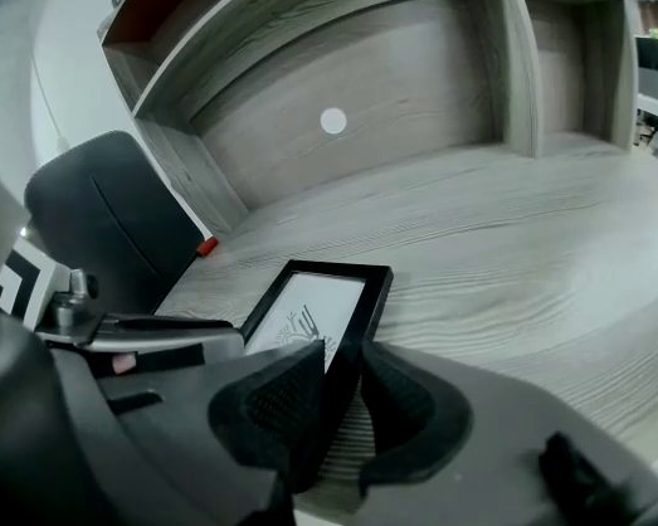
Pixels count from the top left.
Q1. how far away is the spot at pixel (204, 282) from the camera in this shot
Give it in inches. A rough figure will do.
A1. around 12 in

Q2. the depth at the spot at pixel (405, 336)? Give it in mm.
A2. around 112 mm

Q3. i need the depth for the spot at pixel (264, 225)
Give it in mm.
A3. around 356 mm

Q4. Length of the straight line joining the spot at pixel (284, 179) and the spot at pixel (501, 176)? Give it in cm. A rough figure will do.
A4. around 41 cm

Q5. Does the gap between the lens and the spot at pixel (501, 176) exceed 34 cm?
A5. no

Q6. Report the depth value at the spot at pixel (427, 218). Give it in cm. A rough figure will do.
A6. around 18 cm

